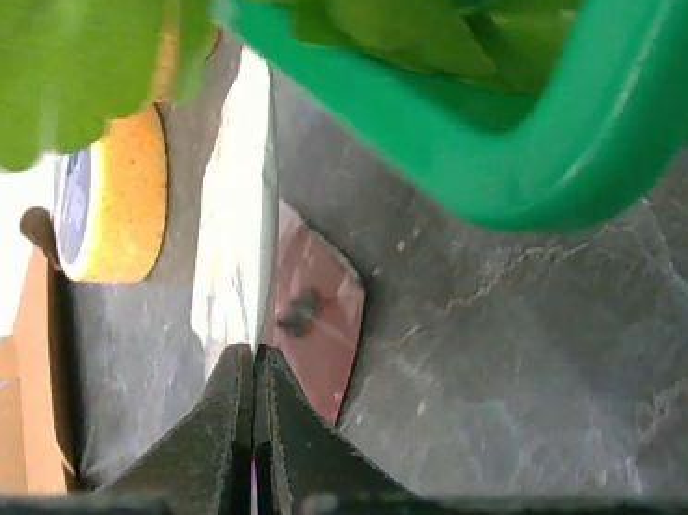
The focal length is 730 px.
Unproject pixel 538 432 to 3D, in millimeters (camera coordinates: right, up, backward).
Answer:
(42, -38, -164)

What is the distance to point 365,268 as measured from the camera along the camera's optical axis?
0.221m

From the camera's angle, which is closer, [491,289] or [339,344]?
[491,289]

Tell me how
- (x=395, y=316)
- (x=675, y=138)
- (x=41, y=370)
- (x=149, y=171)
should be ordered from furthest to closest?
(x=41, y=370)
(x=149, y=171)
(x=395, y=316)
(x=675, y=138)

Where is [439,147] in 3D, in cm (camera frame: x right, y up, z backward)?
(1.2, 1.4, -9.8)

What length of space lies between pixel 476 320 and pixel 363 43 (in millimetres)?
87

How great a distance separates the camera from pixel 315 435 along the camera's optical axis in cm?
9.8

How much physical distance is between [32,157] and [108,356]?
33.9 cm

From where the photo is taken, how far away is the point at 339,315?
228mm

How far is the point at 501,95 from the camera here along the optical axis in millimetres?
101

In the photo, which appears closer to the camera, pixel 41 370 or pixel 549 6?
pixel 549 6

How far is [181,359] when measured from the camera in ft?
1.146

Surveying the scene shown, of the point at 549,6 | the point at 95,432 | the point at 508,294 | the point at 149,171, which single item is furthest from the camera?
the point at 95,432

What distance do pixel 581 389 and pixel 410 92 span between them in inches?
3.23

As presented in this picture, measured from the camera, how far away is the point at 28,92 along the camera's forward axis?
0.464ft

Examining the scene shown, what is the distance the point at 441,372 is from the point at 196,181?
18.4 cm

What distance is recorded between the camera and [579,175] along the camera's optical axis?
0.081m

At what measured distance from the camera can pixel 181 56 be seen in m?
0.155

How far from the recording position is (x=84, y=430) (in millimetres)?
516

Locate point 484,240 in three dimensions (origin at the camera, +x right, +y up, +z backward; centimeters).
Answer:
(3.3, 0.4, -18.0)

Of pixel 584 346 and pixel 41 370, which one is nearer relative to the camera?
pixel 584 346

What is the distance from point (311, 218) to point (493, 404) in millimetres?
98
